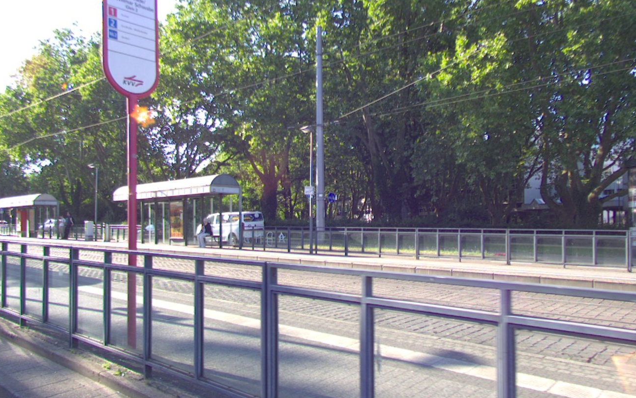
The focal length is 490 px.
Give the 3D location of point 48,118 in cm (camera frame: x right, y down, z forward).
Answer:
(-2485, -718, 4553)

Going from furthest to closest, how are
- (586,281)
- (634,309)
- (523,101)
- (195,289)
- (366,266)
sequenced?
(523,101) > (366,266) > (195,289) > (586,281) > (634,309)

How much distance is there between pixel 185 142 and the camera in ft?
133

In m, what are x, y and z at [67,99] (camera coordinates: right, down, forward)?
(-23.43, -8.97, 46.15)

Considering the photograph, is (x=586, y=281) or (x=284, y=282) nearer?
(x=586, y=281)

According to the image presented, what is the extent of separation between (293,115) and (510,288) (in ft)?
72.1

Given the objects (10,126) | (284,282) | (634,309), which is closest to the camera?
(634,309)

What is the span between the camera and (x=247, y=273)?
1427 centimetres

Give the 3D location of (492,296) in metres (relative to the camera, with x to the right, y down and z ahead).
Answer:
(3.45, 1.87, 9.68)

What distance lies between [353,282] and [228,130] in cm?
2989

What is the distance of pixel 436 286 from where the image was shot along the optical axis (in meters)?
11.2

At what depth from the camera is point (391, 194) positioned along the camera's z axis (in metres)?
35.3

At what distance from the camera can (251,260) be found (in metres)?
16.3

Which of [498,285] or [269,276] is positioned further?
[269,276]

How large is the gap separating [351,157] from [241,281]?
126ft

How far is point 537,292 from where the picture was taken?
10100mm

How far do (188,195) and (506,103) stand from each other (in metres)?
15.0

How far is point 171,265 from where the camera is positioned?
17041mm

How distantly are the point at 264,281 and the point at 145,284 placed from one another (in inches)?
113

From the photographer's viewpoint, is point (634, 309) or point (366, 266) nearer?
point (634, 309)

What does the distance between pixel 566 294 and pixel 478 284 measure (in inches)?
74.0

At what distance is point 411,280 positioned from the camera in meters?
12.1

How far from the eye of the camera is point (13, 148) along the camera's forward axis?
4866 centimetres
